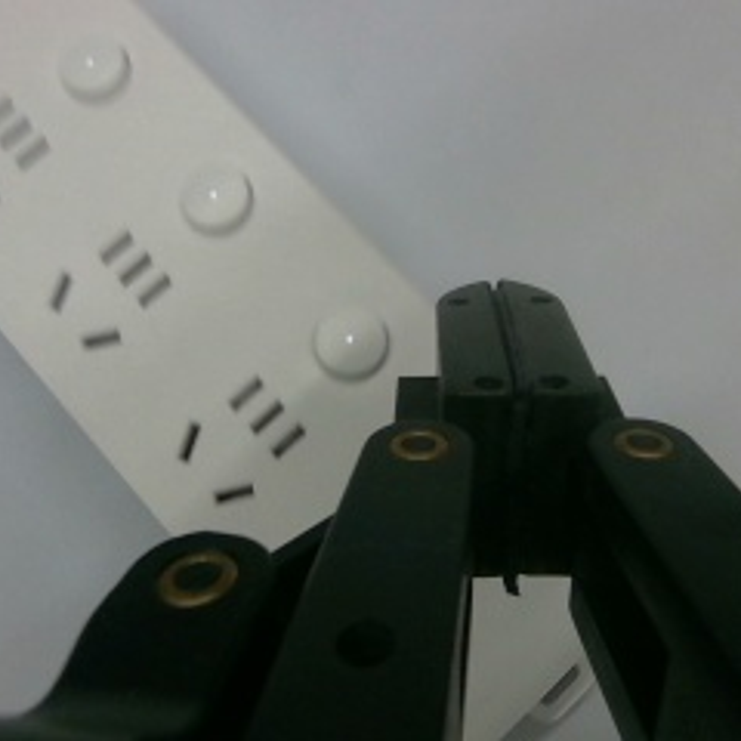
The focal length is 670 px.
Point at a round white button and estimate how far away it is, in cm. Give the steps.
Pixel: (350, 331)
Edges: (316, 344), (387, 344)
Size in the image = 387 - 316 = 71 px
Physical size ≈ 1.4 cm
Depth = focal length · physical size / size in the image = 670 · 1.4 / 71 = 13.2 cm
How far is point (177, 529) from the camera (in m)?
0.131
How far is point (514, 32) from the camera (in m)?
0.183
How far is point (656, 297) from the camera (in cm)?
16.8
